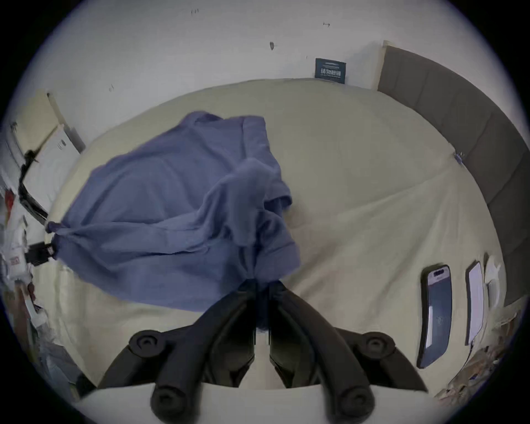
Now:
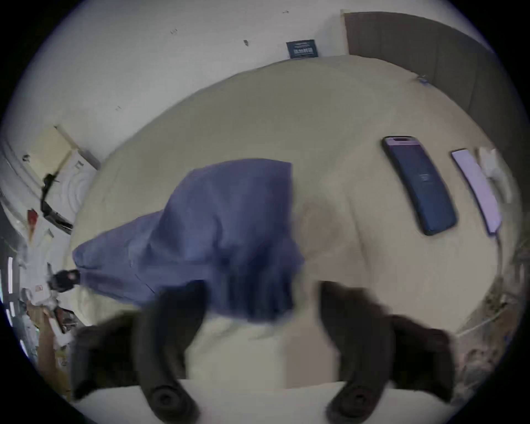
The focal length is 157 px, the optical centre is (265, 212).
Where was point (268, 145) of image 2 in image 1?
[306, 266]
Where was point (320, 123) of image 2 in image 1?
[374, 236]
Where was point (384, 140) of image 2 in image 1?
[426, 275]
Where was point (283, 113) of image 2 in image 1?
[326, 194]
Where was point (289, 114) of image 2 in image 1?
[335, 201]
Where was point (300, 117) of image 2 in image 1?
[351, 214]
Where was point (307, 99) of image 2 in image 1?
[356, 171]
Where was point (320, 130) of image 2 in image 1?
[373, 252]
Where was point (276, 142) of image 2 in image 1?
[318, 263]
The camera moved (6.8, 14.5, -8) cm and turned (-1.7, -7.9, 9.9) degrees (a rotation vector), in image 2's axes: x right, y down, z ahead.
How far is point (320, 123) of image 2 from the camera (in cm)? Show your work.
Same point in image 1: (374, 236)
Lens distortion: too large to triangulate
Estimated depth ≈ 22.1 cm
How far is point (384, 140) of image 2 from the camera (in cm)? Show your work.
Same point in image 1: (426, 275)
Lens distortion: too large to triangulate
Estimated depth ≈ 16.8 cm
